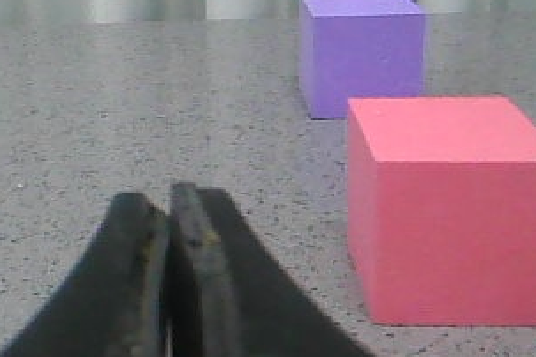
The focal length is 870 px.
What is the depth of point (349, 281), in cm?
32.4
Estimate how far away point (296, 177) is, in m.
0.414
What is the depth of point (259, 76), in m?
0.566
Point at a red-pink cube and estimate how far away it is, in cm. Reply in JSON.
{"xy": [457, 179], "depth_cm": 28.0}
